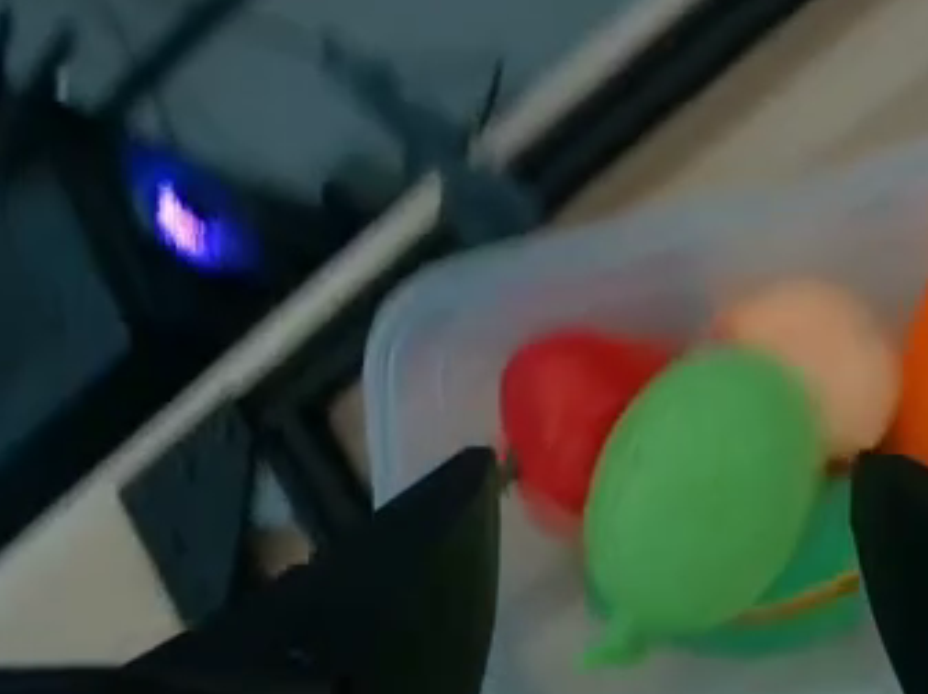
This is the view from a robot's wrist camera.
Which is safer from a crop that removes the bottom part of the photo, the pale peach ball or the light green oblong fruit near (698, 486)? Format: JSON
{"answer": "the pale peach ball"}
Discarding the one that sits higher in the picture, which of the pale peach ball or the light green oblong fruit near (698, 486) is kept? Format: JSON
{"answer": "the light green oblong fruit"}
A puck slides from the pale peach ball horizontally toward the left border of the image. Will it go over the image's central vertical line? Format: JSON
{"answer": "yes"}
